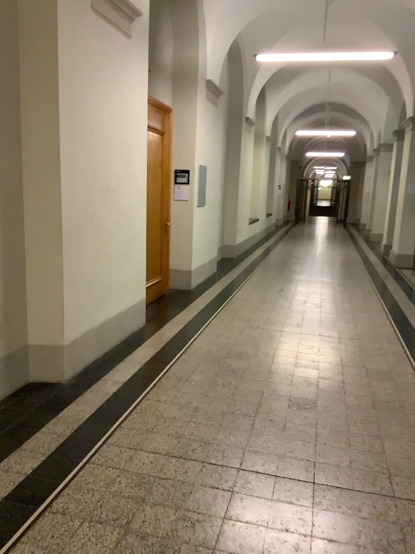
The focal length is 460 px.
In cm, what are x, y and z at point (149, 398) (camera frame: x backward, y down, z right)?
(-333, 92, -42)

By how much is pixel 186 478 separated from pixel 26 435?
1046mm

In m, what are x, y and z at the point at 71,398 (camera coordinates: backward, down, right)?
(-3.28, 0.91, -0.96)

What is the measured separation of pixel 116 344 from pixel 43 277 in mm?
1285

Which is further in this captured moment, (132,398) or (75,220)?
(75,220)

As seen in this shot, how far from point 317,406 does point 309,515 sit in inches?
45.8

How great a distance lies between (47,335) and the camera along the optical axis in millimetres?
3451

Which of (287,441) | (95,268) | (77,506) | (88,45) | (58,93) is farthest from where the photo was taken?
(95,268)

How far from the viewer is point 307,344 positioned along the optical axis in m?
4.59

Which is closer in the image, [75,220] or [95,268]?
[75,220]

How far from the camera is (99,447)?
8.73 feet

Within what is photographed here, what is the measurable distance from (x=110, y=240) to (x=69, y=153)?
3.21 feet

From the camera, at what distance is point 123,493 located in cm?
229

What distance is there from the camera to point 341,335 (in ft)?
16.0

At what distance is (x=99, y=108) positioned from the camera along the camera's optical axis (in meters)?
3.79

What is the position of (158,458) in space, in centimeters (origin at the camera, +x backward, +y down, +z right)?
(-260, 106, -28)

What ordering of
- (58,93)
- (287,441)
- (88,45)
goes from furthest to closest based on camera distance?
(88,45)
(58,93)
(287,441)

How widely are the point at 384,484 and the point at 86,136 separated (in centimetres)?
312

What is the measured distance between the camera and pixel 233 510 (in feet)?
7.21

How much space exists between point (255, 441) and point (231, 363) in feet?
4.12

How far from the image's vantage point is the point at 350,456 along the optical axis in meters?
2.68

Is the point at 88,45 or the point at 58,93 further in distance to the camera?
the point at 88,45

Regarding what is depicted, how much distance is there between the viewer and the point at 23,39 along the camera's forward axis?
3.03 metres
